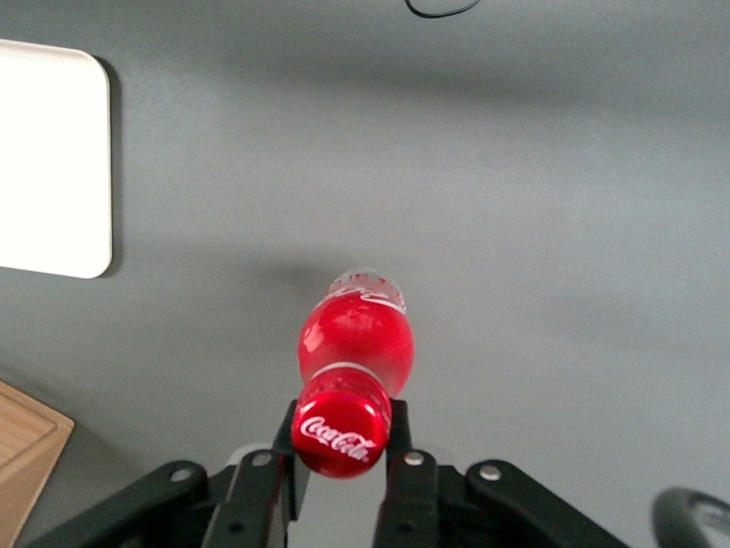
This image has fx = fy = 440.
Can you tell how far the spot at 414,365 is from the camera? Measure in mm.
563 millimeters
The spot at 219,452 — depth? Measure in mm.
607 millimeters
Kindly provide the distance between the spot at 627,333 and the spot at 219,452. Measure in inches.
22.1 inches
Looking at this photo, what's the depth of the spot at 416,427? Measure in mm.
585 millimeters
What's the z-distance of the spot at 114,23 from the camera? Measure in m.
0.479 meters
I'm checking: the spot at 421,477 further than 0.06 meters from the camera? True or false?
true
